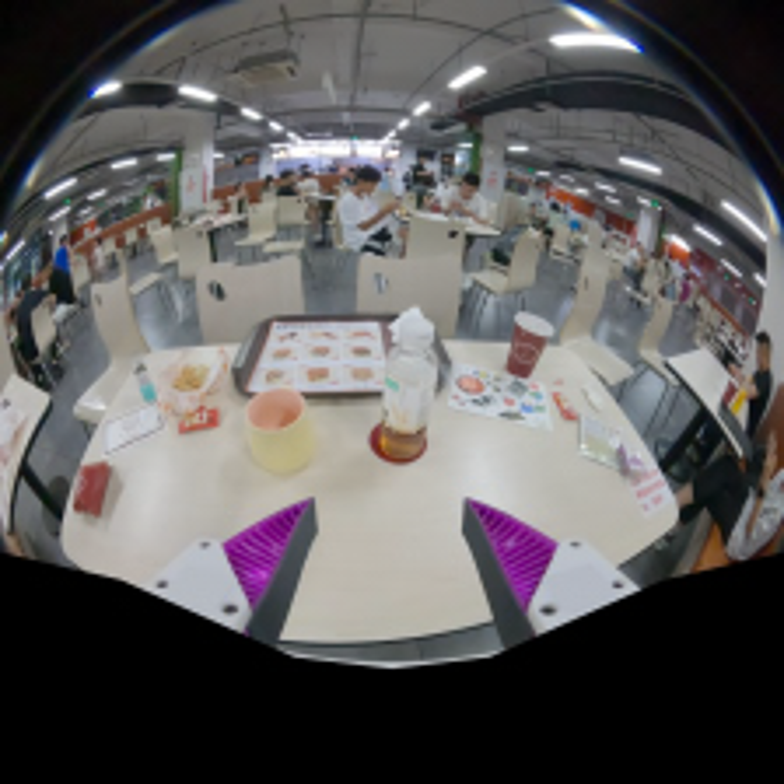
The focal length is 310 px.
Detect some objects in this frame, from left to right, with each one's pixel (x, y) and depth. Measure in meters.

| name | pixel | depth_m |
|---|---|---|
| small teal bottle | [148, 393] | 0.470 |
| beige chair | [162, 239] | 2.419 |
| bowl of fries | [190, 379] | 0.496 |
| red sauce packet | [204, 418] | 0.463 |
| beige chair | [232, 302] | 0.816 |
| brown serving tray | [253, 344] | 0.618 |
| beige chair | [264, 218] | 3.001 |
| yellow cup | [278, 425] | 0.449 |
| beige chair | [292, 215] | 3.254 |
| sticker sheet | [299, 355] | 0.626 |
| beige chair | [390, 285] | 0.888 |
| clear plastic bottle | [411, 372] | 0.351 |
| beige chair | [428, 239] | 1.744 |
| sticker sheet | [474, 390] | 0.592 |
| beige chair | [519, 274] | 1.897 |
| dark red paper cup | [530, 341] | 0.576 |
| beige chair | [575, 334] | 1.482 |

